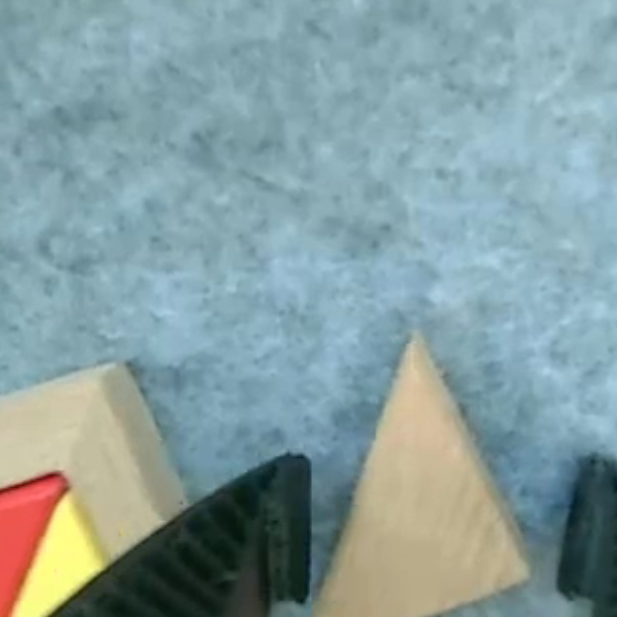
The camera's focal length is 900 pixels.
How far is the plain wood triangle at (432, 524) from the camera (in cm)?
11.3
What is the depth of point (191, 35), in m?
0.107
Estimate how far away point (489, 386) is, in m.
0.116
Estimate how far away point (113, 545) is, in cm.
11.9
